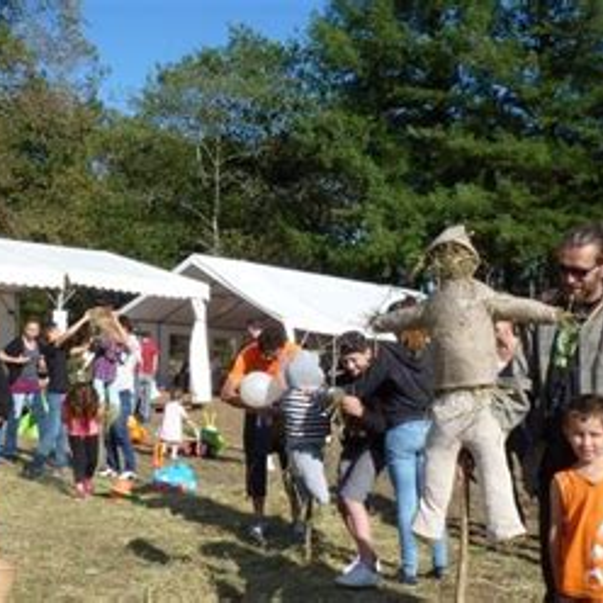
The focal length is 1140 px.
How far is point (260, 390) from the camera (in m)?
7.316
